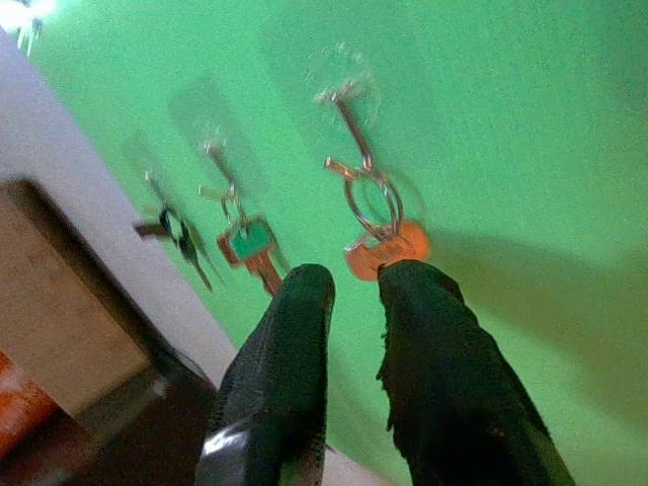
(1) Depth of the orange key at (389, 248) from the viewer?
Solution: around 13.0 cm
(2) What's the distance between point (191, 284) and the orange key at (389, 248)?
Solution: around 27.4 cm
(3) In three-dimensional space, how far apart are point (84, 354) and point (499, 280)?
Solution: around 75.2 cm
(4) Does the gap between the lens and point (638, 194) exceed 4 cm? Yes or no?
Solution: yes
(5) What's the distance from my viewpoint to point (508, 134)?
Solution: around 9.1 cm
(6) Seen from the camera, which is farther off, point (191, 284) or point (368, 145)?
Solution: point (191, 284)
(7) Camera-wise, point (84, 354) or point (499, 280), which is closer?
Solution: point (499, 280)
